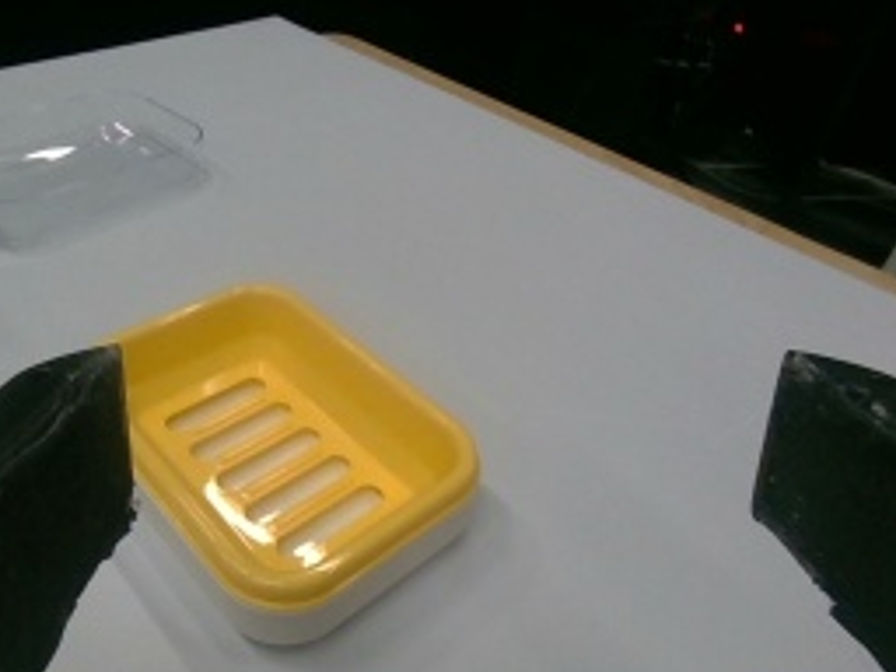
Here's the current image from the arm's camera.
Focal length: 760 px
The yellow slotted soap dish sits 10.6 in from the camera.
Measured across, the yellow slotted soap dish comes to 3.7 in.
